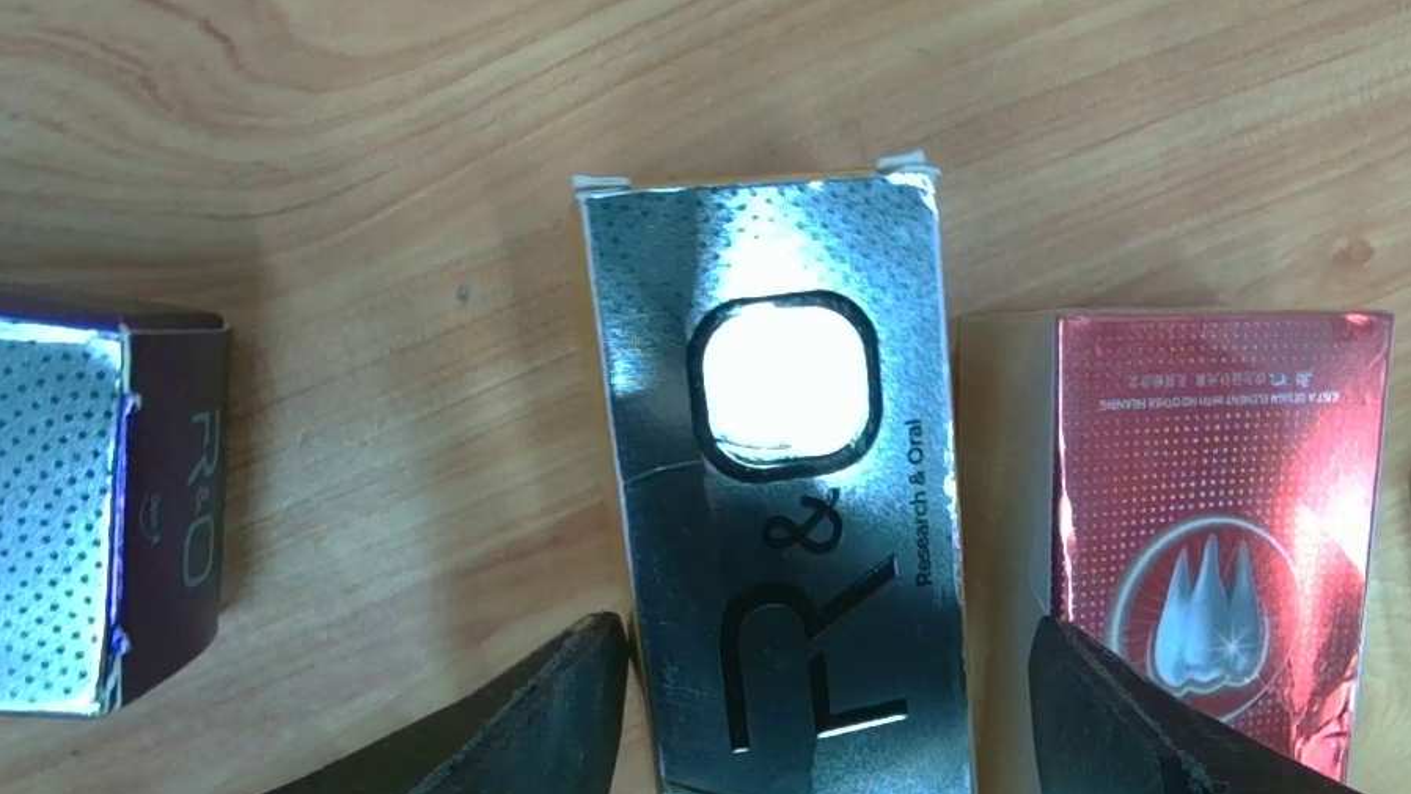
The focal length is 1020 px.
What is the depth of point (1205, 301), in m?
0.191
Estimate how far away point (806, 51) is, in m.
0.165
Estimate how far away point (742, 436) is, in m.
0.125
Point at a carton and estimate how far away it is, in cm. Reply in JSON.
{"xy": [18, 411], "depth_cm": 11.5}
